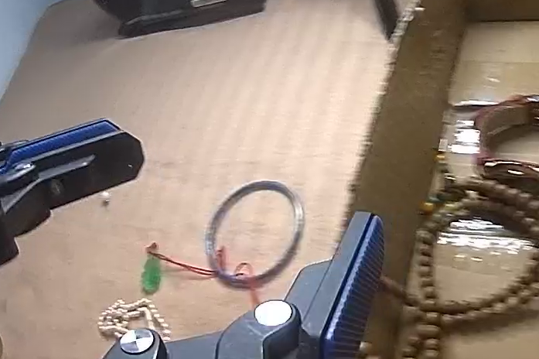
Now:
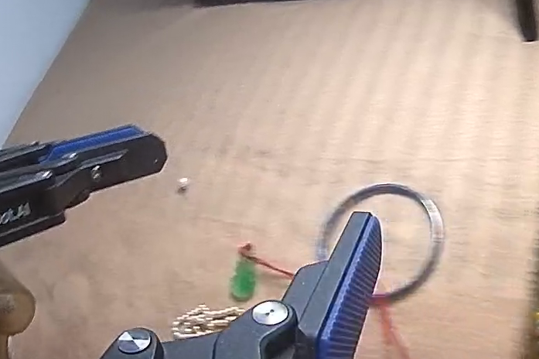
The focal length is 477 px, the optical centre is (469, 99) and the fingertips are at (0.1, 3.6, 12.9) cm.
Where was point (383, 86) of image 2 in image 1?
[264, 95]
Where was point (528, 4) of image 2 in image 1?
[390, 8]
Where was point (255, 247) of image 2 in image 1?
[159, 245]
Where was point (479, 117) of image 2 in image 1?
[339, 116]
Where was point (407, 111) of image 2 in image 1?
[282, 116]
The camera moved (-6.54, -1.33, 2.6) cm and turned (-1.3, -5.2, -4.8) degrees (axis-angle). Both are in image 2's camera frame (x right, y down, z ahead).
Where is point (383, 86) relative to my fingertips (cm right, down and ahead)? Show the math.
Same point in image 1: (264, 95)
Lens distortion: too large to triangulate
Estimated depth ≈ 33.0 cm
Right of the camera = (x − centre x) × depth ÷ focal length = (383 − 469) × 33.0 ÷ 477 = -5.9 cm
Down from the camera = (y − centre y) × depth ÷ focal length = (86 − 99) × 33.0 ÷ 477 = -0.9 cm
Offset = (right, down, depth) − fingertips = (-5.9, -0.9, 33.0) − (0.1, 3.6, 12.9) = (-6.0, -4.5, 20.1) cm
Between the fingers? no
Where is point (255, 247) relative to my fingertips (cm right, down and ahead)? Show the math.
Same point in image 1: (159, 245)
Lens distortion: too large to triangulate
Estimated depth ≈ 26.5 cm
Right of the camera ≈ -13.3 cm
Down from the camera ≈ 9.2 cm
Offset = (right, down, depth) − fingertips = (-13.3, 9.2, 26.5) − (0.1, 3.6, 12.9) = (-13.4, 5.6, 13.6) cm
Between the fingers? no
